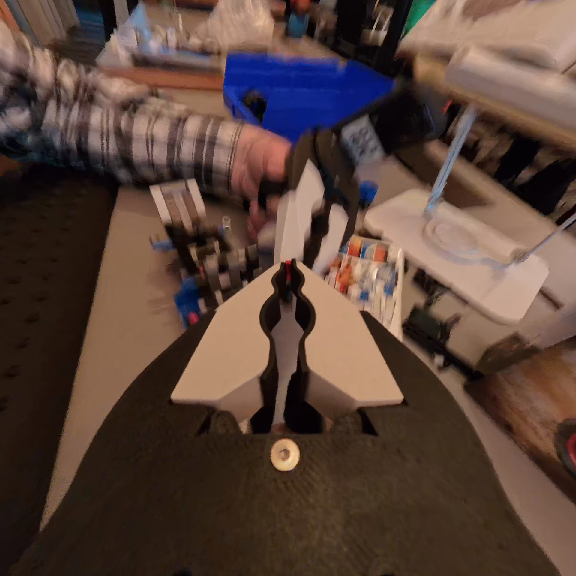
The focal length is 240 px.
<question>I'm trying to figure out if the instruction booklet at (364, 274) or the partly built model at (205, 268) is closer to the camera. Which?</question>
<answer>partly built model</answer>
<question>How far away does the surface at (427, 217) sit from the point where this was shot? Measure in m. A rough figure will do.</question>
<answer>0.38</answer>
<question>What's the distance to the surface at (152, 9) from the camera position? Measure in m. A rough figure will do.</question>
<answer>1.12</answer>
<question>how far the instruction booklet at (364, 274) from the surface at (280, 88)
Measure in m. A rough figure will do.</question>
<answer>0.47</answer>
